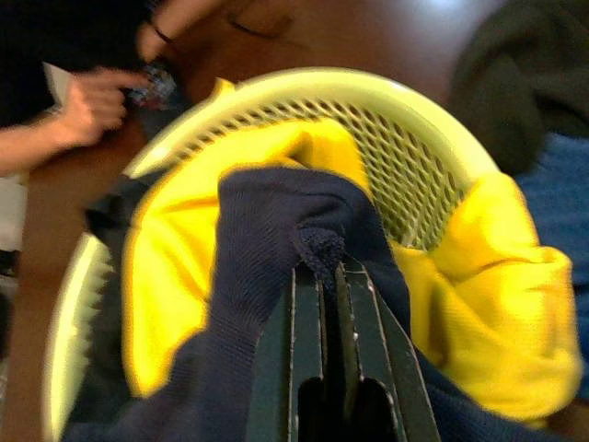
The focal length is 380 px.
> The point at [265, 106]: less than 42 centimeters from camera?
yes
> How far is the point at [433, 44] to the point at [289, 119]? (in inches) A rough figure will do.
Estimated: 7 inches.
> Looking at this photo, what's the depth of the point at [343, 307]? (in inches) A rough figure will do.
I'd estimate 3 inches.
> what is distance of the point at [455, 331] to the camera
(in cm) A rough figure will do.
That's 16 centimeters.
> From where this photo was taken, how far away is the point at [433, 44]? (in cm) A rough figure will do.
I'd say 34 centimeters.
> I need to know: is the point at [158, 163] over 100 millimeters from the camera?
yes
